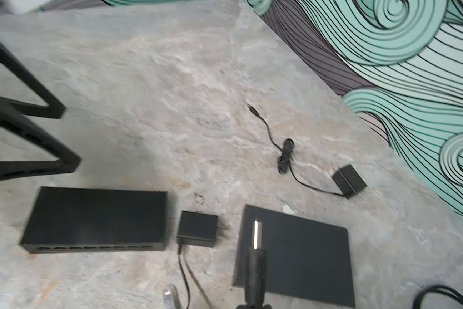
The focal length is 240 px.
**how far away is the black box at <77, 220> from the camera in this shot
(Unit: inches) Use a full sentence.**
Looking through the camera, the black box at <77, 220> is about 11in away.

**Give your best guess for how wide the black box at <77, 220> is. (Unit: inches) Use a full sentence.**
To fit around the black box at <77, 220>, the fingers should spread 3in.

